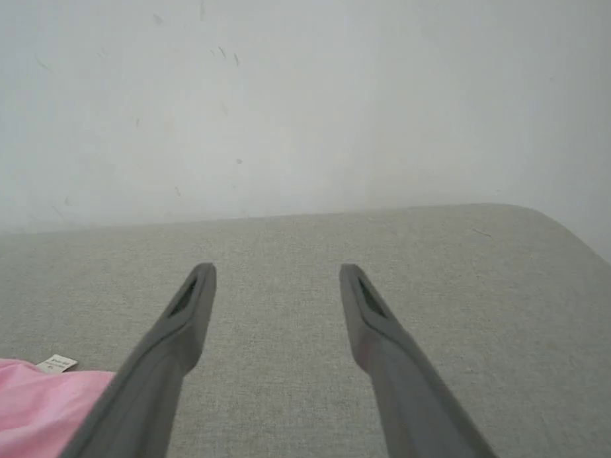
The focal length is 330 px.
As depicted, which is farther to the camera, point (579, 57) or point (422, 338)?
point (579, 57)

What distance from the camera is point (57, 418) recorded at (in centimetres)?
19.4

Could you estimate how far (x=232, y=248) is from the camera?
0.41m

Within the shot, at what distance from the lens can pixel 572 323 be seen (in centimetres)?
29.3

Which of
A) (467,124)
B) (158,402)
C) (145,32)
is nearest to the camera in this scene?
(158,402)

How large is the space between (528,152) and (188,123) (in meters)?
0.55

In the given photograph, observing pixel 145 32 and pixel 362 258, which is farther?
pixel 145 32

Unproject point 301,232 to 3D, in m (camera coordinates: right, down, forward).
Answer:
(-0.007, 0.005, 0.435)

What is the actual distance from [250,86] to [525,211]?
0.43m

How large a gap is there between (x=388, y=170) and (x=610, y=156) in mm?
352

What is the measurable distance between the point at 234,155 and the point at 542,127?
486mm

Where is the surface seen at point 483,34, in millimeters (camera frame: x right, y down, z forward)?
(238, -261, 450)

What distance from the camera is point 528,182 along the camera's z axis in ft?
1.87

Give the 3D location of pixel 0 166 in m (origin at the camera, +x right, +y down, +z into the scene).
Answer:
(-0.578, -0.120, 0.560)

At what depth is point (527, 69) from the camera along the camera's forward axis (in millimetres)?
474

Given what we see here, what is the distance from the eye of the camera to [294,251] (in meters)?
0.39

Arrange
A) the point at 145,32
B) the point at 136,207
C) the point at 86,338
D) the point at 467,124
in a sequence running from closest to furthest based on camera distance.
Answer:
the point at 86,338
the point at 145,32
the point at 467,124
the point at 136,207

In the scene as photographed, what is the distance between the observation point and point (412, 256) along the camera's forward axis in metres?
0.38

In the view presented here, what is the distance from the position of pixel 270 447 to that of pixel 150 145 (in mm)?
498

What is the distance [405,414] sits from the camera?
6.5 centimetres

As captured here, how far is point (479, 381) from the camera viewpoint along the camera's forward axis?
247 millimetres

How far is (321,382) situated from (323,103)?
1.309 ft

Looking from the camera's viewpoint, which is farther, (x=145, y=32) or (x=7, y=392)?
(x=145, y=32)
